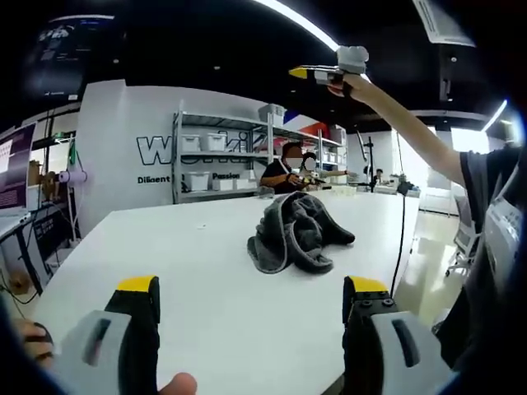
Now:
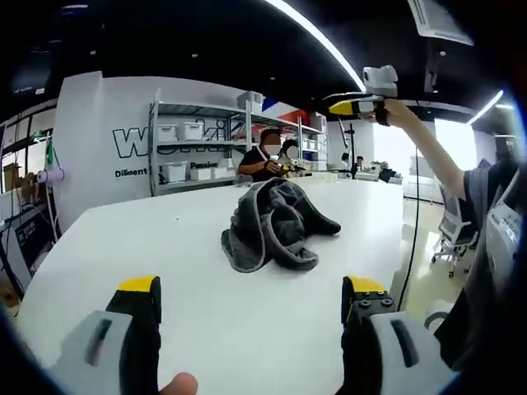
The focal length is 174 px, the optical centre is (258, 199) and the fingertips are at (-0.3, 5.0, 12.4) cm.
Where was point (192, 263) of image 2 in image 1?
[219, 265]
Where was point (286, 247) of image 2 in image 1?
[306, 252]
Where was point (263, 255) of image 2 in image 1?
[285, 259]
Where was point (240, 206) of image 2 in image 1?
[265, 216]
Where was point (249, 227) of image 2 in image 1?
[273, 235]
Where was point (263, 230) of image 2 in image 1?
[286, 237]
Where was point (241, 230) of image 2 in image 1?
[266, 237]
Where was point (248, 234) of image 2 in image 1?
[272, 241]
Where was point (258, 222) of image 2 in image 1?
[282, 231]
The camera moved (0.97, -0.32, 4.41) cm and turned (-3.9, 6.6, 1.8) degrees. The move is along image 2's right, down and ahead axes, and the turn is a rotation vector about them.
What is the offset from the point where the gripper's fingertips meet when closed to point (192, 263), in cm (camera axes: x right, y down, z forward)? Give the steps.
In image 1: (219, 265)
Lens distortion: small
Without the rotation = (219, 265) rotated by (3.9, -6.6, -1.8) degrees = (200, 255)
Shift in x = 200 - 192 = 8 px, too small to triangulate
Depth by eye ≈ 30.8 cm
Right of the camera ≈ -12.9 cm
Down from the camera ≈ 12.6 cm
From the fingertips = (right, down, depth) - fingertips = (-12.9, 12.6, 30.8) - (-0.3, 5.0, 12.4) = (-12.6, 7.6, 18.4) cm
Would the fingertips close on that exact spot? no
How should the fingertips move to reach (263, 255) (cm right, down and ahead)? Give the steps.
In image 1: (285, 259)
Lens distortion: too large to triangulate
Depth by eye ≈ 31.0 cm
Right of the camera ≈ 1.1 cm
Down from the camera ≈ 10.2 cm
From the fingertips = (right, down, depth) - fingertips = (1.1, 10.2, 31.0) - (-0.3, 5.0, 12.4) = (1.4, 5.2, 18.6) cm
Would the fingertips close on that exact spot? no
